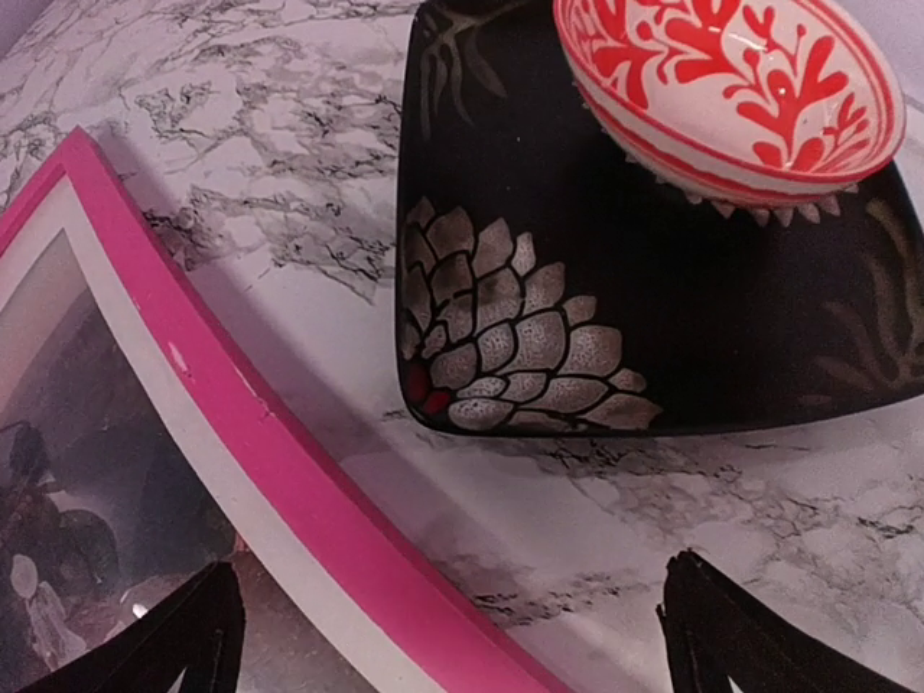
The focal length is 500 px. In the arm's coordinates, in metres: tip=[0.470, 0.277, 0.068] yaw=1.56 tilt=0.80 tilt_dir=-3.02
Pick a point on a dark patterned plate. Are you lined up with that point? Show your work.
Dark patterned plate: pixel (575, 299)
Going straight down, the gripper lands at: (477, 567)
Gap right in the image ≈ 0.034 m
Gap up in the image ≈ 0.081 m
Image right, in the arm's axes = (cos(yaw), sin(yaw)) = (cos(1.56), sin(1.56)) = (0.011, 1.000)
Image up, in the arm's axes = (-sin(yaw), cos(yaw)) = (-1.000, 0.011)
Move = gap right × image right + gap up × image up = 0.034 × (0.011, 1.000) + 0.081 × (-1.000, 0.011) = (-0.081, 0.035) m
Target = tip + move = (0.470, 0.277) + (-0.081, 0.035) = (0.389, 0.312) m
Length of the move = √((-0.081)² + 0.035²) = 0.088 m
Lined up (within 0.02 m)? 0.088 ≥ 0.02, so no
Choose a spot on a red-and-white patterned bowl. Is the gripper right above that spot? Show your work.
Red-and-white patterned bowl: pixel (752, 101)
Going straight down, the gripper lands at: (477, 567)
Gap right in the image ≈ 0.113 m
Gap up in the image ≈ 0.153 m
Image right, in the arm's axes = (cos(yaw), sin(yaw)) = (cos(1.56), sin(1.56)) = (0.011, 1.000)
Image up, in the arm's axes = (-sin(yaw), cos(yaw)) = (-1.000, 0.011)
Move = gap right × image right + gap up × image up = 0.113 × (0.011, 1.000) + 0.153 × (-1.000, 0.011) = (-0.152, 0.115) m
Target = tip + move = (0.470, 0.277) + (-0.152, 0.115) = (0.318, 0.392) m
Length of the move = √((-0.152)² + 0.115²) = 0.191 m
Lined up (within 0.02 m)? 0.191 ≥ 0.02, so no
